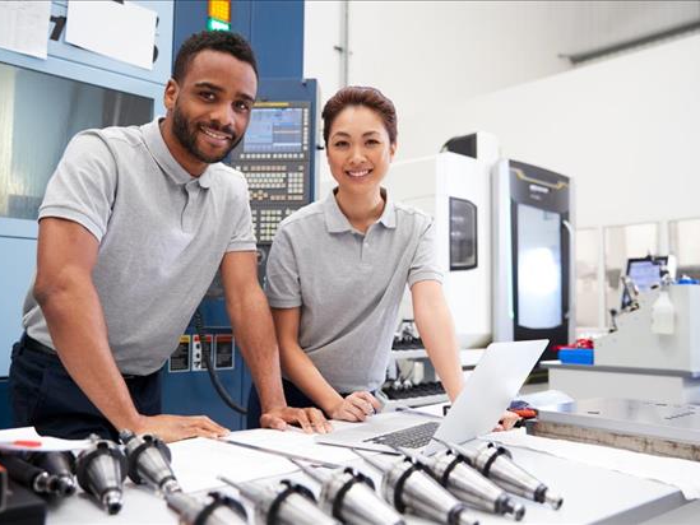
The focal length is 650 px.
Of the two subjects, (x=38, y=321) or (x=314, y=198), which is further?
(x=314, y=198)

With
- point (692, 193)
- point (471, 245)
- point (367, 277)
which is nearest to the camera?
point (367, 277)

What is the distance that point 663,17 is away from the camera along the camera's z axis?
20.1ft

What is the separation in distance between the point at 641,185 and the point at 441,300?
156 inches

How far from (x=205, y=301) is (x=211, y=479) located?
3.93 ft

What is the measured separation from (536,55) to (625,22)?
0.91 metres

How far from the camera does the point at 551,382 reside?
2.78 m

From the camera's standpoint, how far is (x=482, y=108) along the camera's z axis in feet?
19.8

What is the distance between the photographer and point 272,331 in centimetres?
151

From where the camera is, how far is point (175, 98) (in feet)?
4.70

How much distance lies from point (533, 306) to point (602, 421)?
7.30ft

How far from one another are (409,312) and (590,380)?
80 cm

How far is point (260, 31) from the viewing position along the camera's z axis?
2247 millimetres

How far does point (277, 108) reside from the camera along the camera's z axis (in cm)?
214

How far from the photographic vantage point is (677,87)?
4773mm

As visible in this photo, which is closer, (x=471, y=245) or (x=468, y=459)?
(x=468, y=459)

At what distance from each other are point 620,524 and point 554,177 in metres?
2.92

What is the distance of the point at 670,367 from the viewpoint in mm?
2381

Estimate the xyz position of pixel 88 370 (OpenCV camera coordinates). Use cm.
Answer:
(-47, 19, 116)

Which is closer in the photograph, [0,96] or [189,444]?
[189,444]

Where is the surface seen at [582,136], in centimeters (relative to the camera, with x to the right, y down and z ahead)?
(193, -104, 534)

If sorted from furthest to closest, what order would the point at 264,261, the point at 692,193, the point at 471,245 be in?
the point at 692,193 > the point at 471,245 > the point at 264,261

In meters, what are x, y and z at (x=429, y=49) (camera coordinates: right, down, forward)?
(0.74, -2.00, 6.04)
